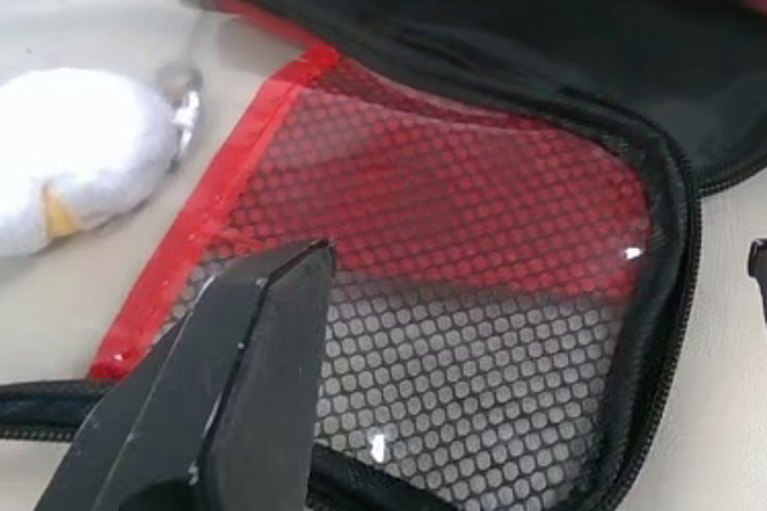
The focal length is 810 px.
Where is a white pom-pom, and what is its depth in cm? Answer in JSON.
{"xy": [62, 150], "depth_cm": 19.7}
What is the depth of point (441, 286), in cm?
18.8
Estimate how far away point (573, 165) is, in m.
0.204
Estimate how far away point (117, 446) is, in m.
0.061
